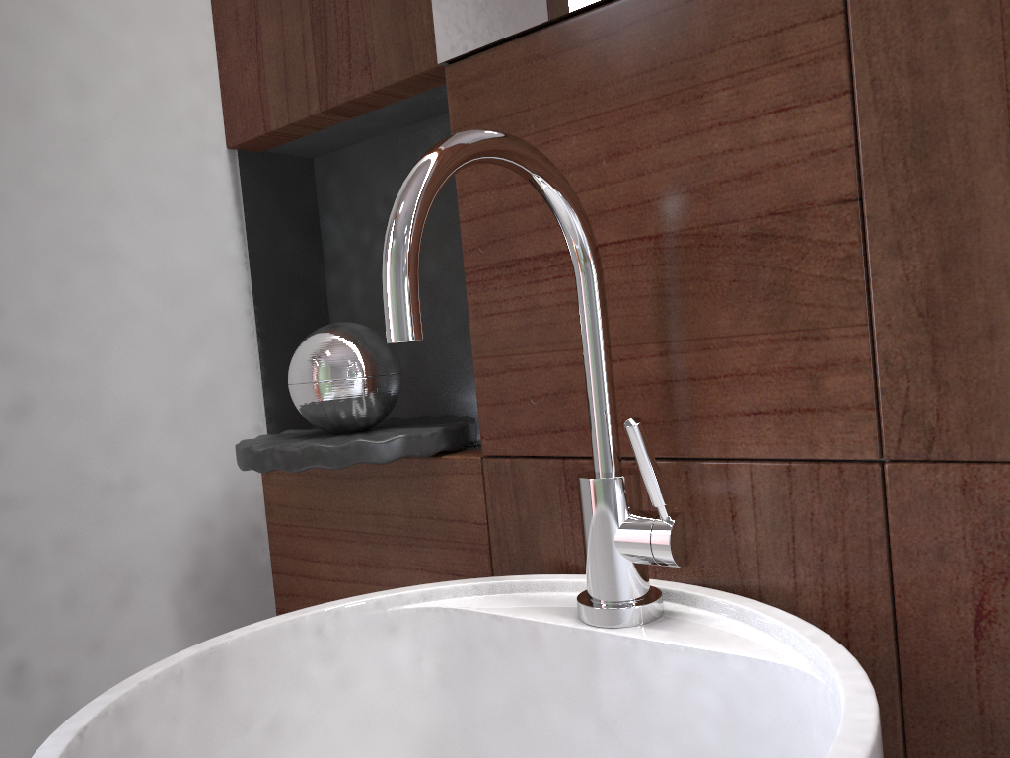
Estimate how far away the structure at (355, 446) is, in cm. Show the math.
Edge pixels: (236, 457), (477, 434)
True size ≈ 22.6 cm
Size in pixels = √((477 - 236)² + (457 - 434)²) = 242 px
Focal length ≈ 870 px
Depth = focal length × true size / size in pixels = 870 × 22.6 / 242 = 81.2 cm
